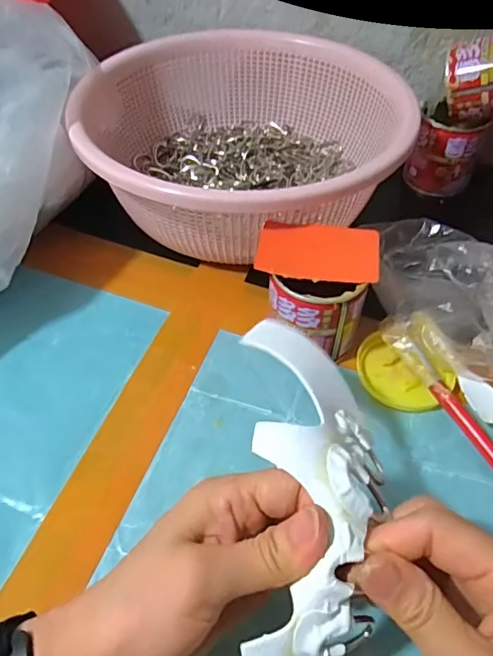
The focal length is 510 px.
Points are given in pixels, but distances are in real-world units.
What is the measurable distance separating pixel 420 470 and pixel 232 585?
0.551 feet

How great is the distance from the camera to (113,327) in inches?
15.35

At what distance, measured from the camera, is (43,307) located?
39.2cm

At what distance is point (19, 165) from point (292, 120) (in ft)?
0.980

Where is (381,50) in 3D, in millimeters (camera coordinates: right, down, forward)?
(134, -274, 500)

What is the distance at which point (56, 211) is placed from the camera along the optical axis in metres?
0.428

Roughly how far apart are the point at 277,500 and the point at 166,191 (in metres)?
0.232

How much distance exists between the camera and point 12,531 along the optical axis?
0.945ft

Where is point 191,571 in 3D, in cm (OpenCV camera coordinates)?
(-2.0, 9.0, 18.7)

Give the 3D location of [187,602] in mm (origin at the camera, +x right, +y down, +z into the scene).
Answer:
(-21, 100, 184)

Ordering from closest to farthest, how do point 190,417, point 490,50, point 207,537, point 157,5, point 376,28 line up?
point 207,537
point 190,417
point 490,50
point 376,28
point 157,5

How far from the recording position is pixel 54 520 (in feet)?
0.963

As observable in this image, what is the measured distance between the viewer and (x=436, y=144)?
0.463m

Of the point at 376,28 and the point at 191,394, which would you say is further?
the point at 376,28

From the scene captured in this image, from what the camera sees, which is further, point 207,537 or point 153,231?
point 153,231

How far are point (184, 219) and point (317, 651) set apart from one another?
1.030ft

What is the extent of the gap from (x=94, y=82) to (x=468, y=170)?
34.8 centimetres

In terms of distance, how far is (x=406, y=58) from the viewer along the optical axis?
498 millimetres

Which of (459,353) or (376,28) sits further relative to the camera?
(376,28)

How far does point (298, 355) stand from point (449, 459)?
0.132 m

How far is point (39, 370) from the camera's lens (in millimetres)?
360

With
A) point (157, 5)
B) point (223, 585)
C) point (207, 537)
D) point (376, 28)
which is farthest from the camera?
point (157, 5)

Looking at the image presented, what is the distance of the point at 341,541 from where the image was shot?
0.643 feet
